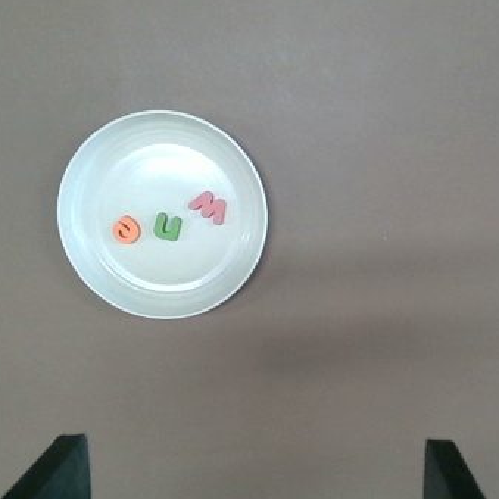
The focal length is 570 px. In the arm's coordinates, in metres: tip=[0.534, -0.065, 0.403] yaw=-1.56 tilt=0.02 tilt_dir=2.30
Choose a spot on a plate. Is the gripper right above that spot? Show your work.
Plate: at (164, 215)
Spot straight below the gripper: (290, 252)
Offset right in the picture ~ -0.122 m
Offset up in the picture ~ 0.037 m
Picture right, in the arm's axes = (cos(yaw), sin(yaw)) = (cos(-1.56), sin(-1.56)) = (0.011, -1.000)
Picture up, in the arm's axes = (-sin(yaw), cos(yaw)) = (1.000, 0.011)
Move = offset right * picture right + offset up * picture up = -0.122 * (0.011, -1.000) + 0.037 * (1.000, 0.011) = (0.036, 0.122) m
Target = tip + move = (0.534, -0.065) + (0.036, 0.122) = (0.570, 0.057) m
Length of the move = sqrt(0.036**2 + 0.122**2) = 0.127 m
Lined up (within 0.02 m)? 0.127 >= 0.02, so no
